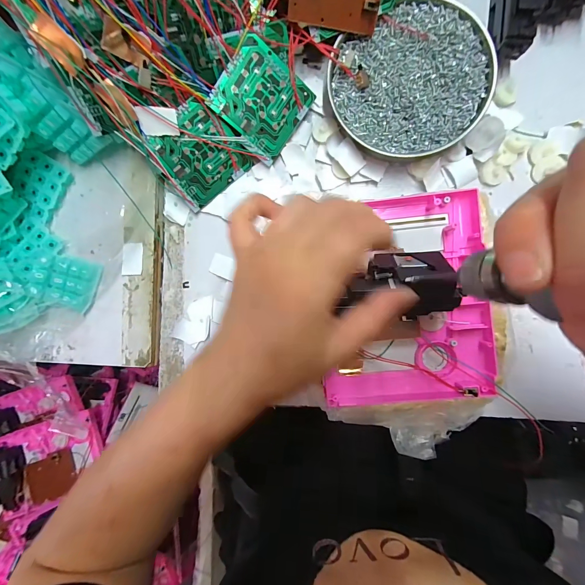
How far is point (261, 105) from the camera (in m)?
0.259
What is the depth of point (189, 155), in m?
0.266
